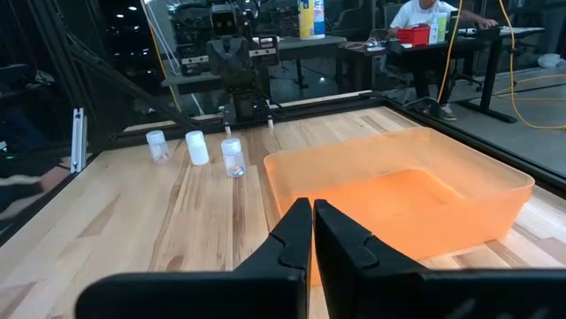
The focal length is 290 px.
Q1. Range to the surface at (361, 44)?
A1. 8.3ft

Q2. The surface at (514, 127) vs the surface at (546, 13), which is nearer the lens?
A2. The surface at (514, 127)

Q3. In this picture, how far from the camera is the surface at (61, 292)?
A3. 1.0ft

Q4. Given the surface at (275, 208) and the surface at (334, 19), return the one farther from the camera.
A4. The surface at (334, 19)

Q5. What's the camera depth reading for the surface at (54, 165)?
A5. 1.9ft

